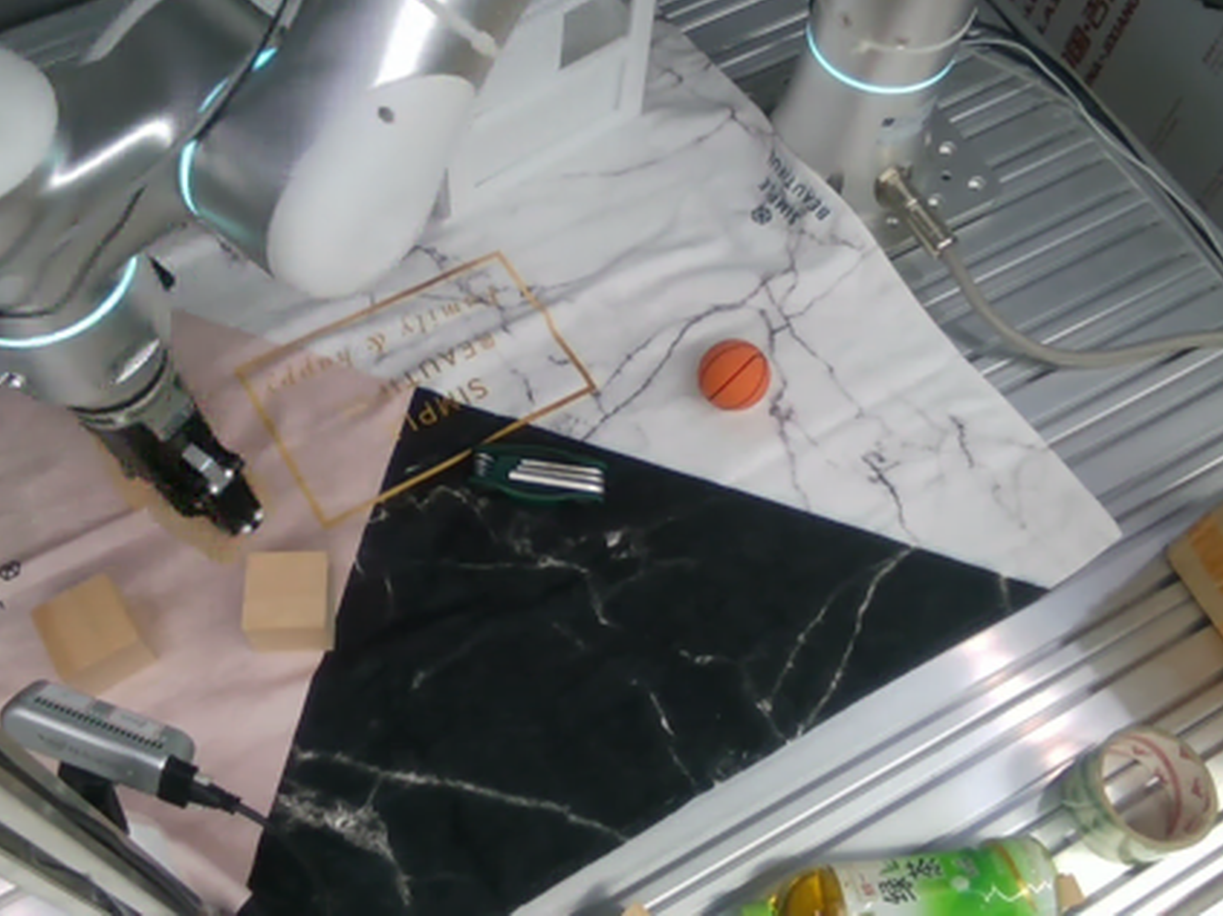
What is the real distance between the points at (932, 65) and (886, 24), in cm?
6.7
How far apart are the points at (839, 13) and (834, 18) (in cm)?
1.0
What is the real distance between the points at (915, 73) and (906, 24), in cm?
5.9
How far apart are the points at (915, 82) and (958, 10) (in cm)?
7.5
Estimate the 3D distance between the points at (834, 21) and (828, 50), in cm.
3.0
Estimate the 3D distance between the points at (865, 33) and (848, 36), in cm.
1.7
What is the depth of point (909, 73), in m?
1.062
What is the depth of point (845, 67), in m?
1.075
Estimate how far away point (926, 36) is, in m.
1.026
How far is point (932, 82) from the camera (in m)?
1.085
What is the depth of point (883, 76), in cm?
106.5
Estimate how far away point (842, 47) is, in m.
1.062
